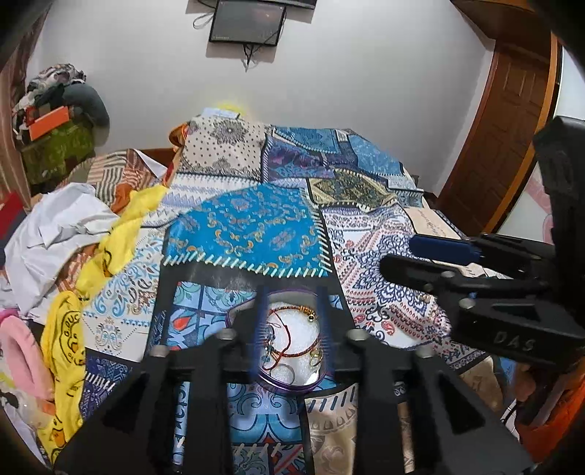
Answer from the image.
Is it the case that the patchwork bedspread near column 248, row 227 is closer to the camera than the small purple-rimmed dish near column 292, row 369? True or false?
false
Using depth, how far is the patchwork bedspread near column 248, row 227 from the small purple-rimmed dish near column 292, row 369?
207 millimetres
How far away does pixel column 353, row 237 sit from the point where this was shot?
348 millimetres
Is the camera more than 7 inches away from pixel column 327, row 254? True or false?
true
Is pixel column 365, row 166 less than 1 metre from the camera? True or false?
true
